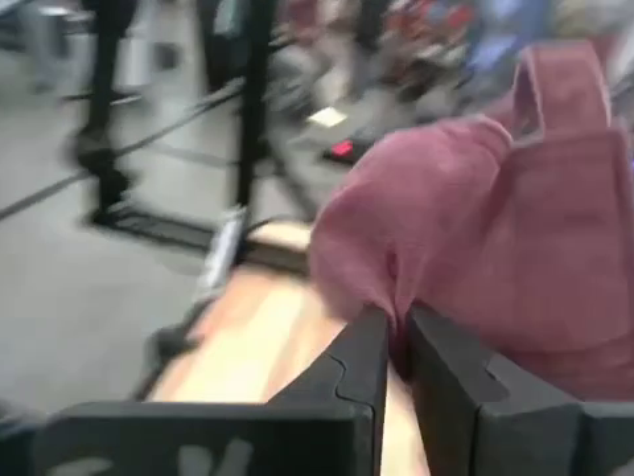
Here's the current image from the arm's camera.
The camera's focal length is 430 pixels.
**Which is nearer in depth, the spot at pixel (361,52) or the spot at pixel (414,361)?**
The spot at pixel (414,361) is nearer.

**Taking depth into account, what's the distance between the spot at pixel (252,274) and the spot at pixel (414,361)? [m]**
It comes to 0.67 m.

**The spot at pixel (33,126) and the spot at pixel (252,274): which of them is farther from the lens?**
I think the spot at pixel (33,126).

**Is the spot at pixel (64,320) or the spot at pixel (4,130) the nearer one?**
The closer one is the spot at pixel (64,320).

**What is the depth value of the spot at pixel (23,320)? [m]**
It's roughly 1.67 m from the lens.

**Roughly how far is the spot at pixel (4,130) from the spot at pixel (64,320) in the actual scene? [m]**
About 2.04 m apart.

